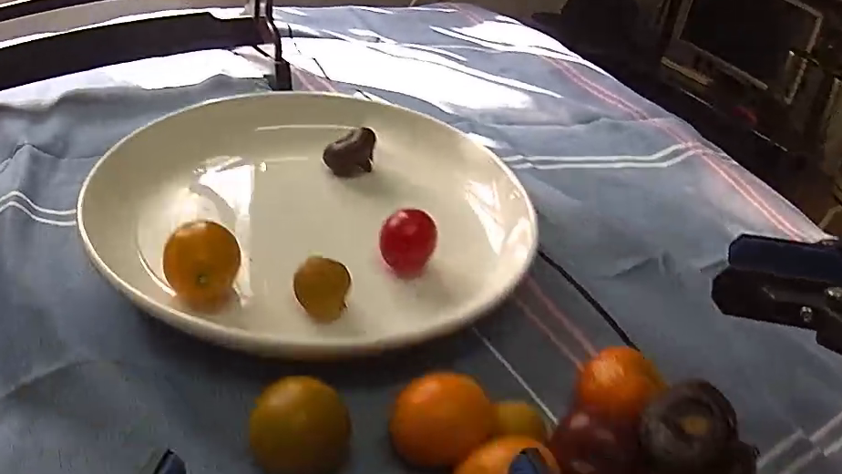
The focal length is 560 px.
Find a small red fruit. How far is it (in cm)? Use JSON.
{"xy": [407, 241], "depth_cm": 28.3}
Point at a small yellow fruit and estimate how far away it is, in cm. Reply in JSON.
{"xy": [323, 286], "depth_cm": 25.1}
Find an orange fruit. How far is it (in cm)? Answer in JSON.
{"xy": [202, 263], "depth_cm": 24.6}
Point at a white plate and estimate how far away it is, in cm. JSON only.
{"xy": [471, 312], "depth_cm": 23.6}
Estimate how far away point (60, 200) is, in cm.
33.2
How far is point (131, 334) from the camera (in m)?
0.25
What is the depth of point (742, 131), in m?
0.89
